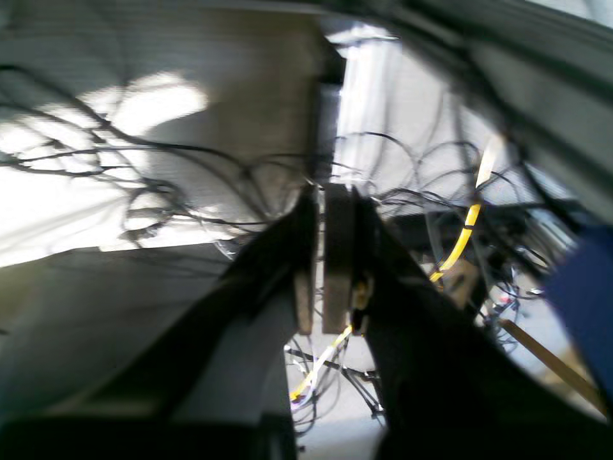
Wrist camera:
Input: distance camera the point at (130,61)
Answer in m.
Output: 0.668
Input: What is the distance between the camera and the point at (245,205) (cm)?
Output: 89.7
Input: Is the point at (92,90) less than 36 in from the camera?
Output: Yes
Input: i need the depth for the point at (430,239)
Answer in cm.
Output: 105.2
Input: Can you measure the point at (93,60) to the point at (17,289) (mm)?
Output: 700
